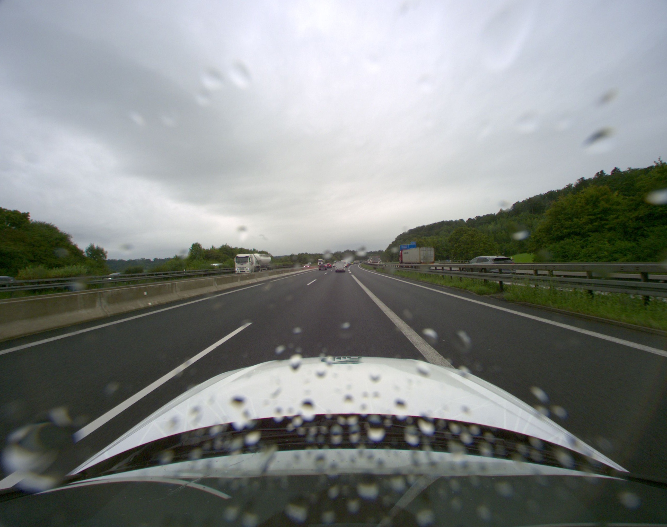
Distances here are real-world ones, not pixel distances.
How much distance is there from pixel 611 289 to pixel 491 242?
50.7 m

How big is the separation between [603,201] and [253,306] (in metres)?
35.5

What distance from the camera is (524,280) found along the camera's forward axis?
30.1 ft

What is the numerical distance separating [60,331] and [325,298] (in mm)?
7959

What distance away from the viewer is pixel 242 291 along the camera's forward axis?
14.7 metres

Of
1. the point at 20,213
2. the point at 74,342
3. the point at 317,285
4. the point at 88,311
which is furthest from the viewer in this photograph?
the point at 20,213

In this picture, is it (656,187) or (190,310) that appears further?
(656,187)

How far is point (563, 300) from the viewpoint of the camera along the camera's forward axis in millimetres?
7499

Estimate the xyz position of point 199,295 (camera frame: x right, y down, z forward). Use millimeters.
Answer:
(-7130, 1669, 12824)

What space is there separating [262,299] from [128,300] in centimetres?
463

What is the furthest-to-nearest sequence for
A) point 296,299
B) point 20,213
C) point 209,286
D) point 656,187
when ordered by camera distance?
point 20,213 → point 656,187 → point 209,286 → point 296,299

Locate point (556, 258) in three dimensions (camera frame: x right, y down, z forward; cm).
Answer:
(2455, -41, 2808)

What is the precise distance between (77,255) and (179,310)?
5577 cm

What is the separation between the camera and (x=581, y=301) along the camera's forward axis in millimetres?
6946

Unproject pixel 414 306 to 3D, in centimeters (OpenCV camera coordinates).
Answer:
(262, 151, 861)

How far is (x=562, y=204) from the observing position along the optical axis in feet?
95.5

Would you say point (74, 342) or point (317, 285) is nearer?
point (74, 342)

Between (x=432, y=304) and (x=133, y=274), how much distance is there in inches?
1350

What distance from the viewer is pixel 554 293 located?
8022mm

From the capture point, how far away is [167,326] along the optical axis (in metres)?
6.34

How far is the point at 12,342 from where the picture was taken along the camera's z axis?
529cm

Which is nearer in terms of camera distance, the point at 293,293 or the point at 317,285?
the point at 293,293

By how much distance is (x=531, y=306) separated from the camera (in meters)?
8.33
